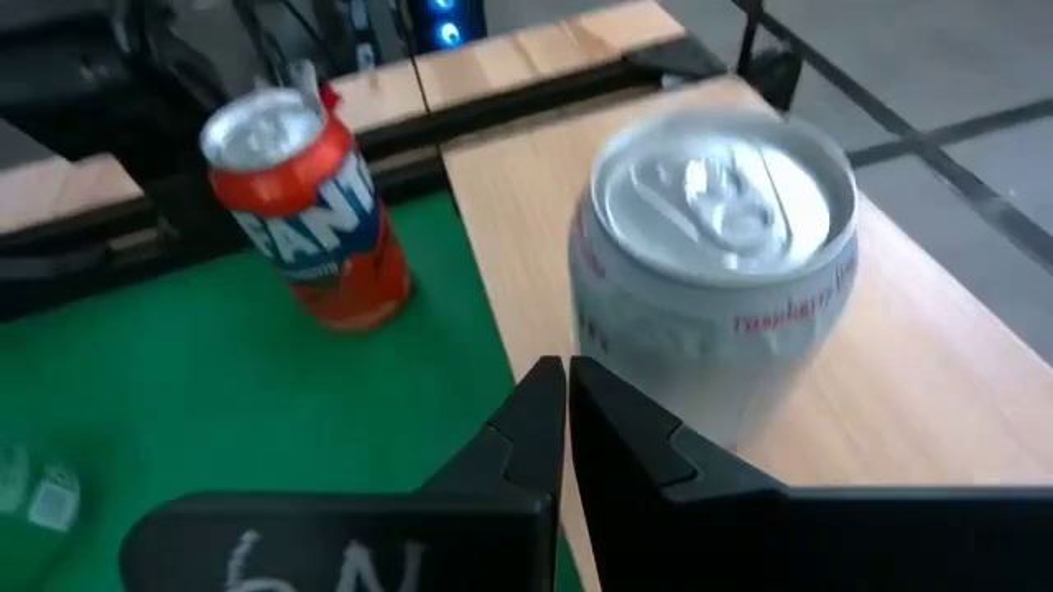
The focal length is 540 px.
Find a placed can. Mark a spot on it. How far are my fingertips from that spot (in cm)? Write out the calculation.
Where the fingertips would meet: at (576, 383), depth: about 10.9 cm
Placed can: at (290, 173), depth: about 21.8 cm
Forward = object depth - fingertip depth = 21.8 - 10.9 = 10.9 cm
Right of the fingertips: about -10.7 cm
Down from the fingertips: about -6.7 cm
Distance = sqrt(forward^2 + right^2 + down^2) = sqrt(10.9^2 + (-10.7)^2 + (-6.7)^2) = 16.7 cm
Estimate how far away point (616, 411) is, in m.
0.079
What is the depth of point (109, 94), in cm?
26.0
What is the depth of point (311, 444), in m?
0.265
